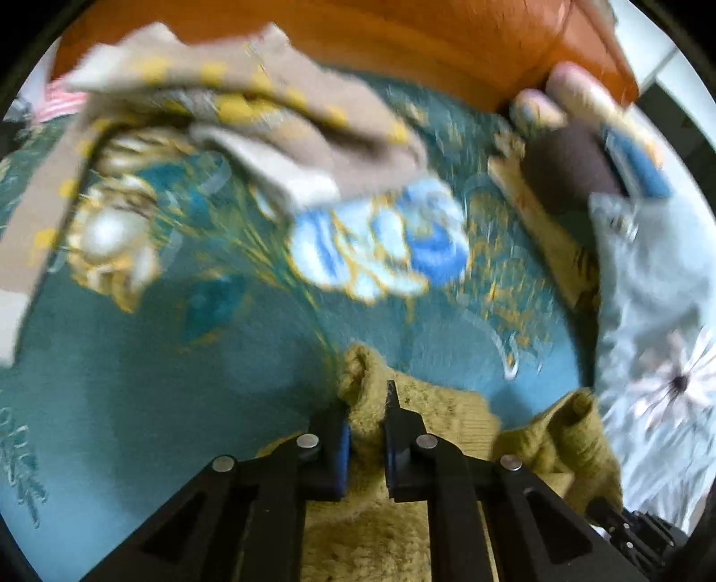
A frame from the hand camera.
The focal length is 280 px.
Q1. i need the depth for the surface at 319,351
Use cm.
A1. Around 16.1 cm

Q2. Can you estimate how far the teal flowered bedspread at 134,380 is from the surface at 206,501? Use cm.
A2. Around 10.8 cm

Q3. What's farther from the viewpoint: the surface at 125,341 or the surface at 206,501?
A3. The surface at 125,341

